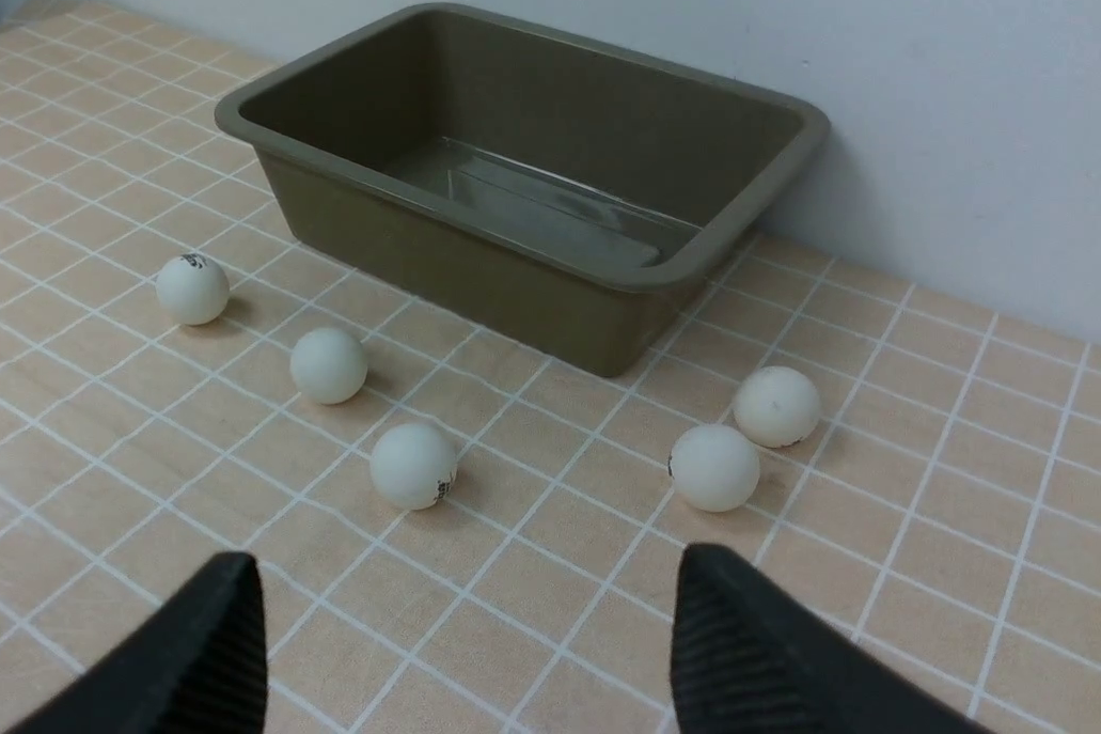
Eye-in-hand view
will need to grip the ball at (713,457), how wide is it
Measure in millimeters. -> 40 mm
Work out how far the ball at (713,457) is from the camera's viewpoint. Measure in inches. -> 16.9 in
